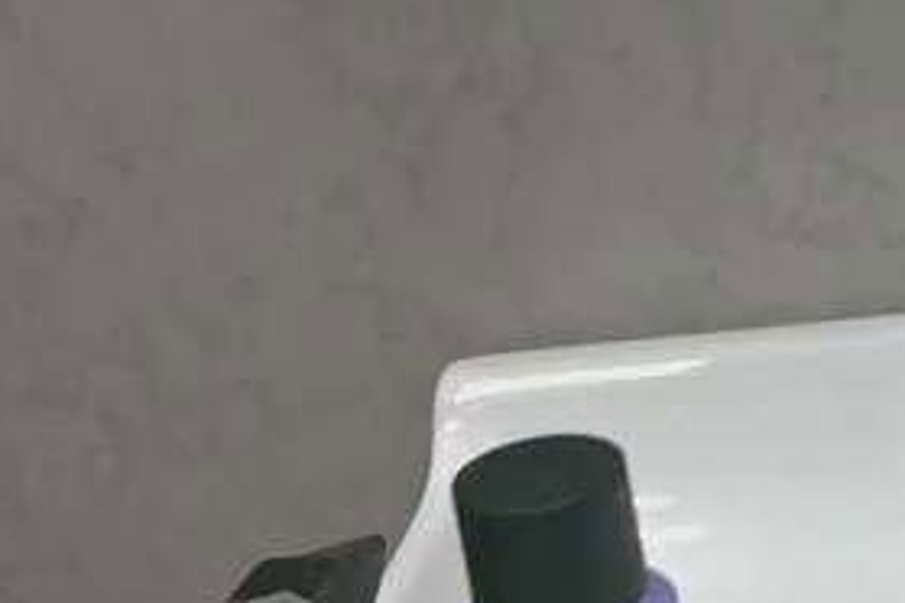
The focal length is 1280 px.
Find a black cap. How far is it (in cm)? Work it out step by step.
Location: (543, 507)
Endpoints: (464, 554), (633, 520)
Size in the image = √((633 − 464)² + (554 − 520)²) = 172 px
Physical size ≈ 3.1 cm
Depth = focal length × physical size / size in the image = 1280 × 3.1 / 172 = 23.1 cm
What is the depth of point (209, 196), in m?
0.44
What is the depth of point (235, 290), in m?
0.45
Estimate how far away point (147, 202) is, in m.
0.45
